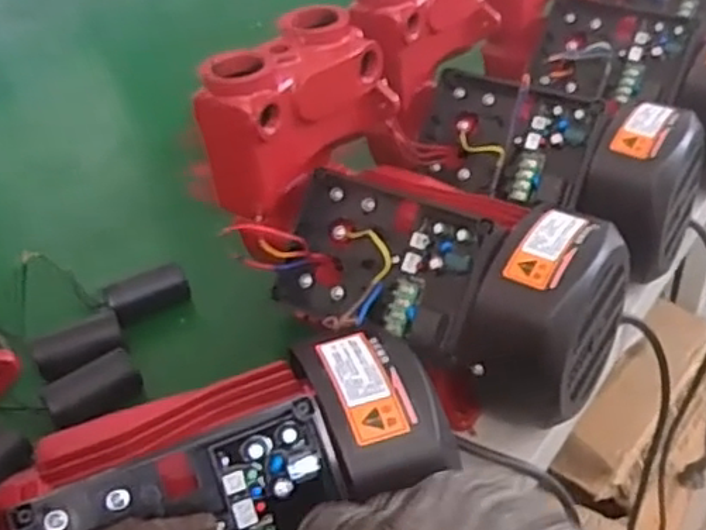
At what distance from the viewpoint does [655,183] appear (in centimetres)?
49.9

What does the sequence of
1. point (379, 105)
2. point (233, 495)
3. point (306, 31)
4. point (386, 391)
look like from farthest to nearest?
point (379, 105)
point (306, 31)
point (386, 391)
point (233, 495)

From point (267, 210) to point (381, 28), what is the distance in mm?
152

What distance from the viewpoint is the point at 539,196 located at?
52.2 centimetres

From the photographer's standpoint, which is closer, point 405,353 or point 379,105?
point 405,353

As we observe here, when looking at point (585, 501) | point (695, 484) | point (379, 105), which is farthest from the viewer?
point (695, 484)

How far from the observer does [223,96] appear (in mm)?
437

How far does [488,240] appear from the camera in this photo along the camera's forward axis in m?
0.430

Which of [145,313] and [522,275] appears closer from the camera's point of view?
[522,275]

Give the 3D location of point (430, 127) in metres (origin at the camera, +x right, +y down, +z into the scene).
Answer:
(0.056, -0.098, 0.567)

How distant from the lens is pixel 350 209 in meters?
0.482

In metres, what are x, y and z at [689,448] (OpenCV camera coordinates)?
(0.464, 0.254, 1.059)

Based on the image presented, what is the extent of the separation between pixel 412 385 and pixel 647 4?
1.682 feet

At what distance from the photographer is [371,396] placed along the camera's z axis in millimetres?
368

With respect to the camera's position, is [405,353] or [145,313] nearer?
[405,353]

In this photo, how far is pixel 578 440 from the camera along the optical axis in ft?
3.304

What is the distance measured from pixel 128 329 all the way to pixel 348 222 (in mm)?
180

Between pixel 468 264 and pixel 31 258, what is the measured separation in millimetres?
323

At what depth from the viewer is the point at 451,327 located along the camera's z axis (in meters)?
0.431

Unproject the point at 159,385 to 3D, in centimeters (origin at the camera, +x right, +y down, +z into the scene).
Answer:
(-12.8, 8.1, 54.9)

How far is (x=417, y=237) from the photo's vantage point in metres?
0.446

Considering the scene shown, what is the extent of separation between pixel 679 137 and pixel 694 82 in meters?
0.091

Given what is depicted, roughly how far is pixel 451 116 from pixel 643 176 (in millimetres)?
147
